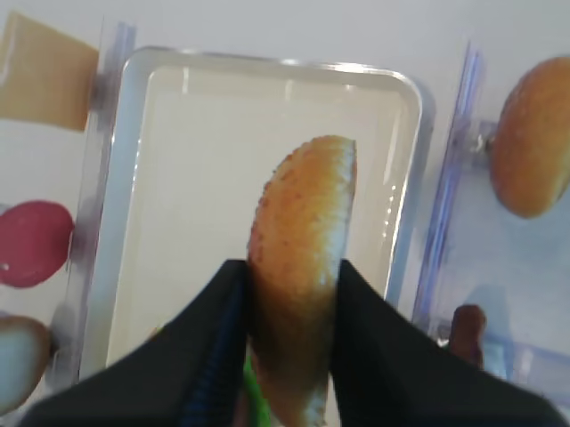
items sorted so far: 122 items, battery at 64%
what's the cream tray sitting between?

it sits between two clear plastic dividers or walls, one on its left and one on its right.

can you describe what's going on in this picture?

a dark gripper seems to be holding a long, shiny orangey-brown object that looks like bread over a cream tray. around it are other items that look like play food, including a red rounded one on the left and a brown one at the top right. there are clear plastic walls on both sides of the tray.

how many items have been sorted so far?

122 items

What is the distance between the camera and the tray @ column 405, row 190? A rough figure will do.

32 cm.

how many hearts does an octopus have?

an octopus has three hearts.

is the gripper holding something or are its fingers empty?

it looks like it's holding a long orangey-brown object between its dark fingers.

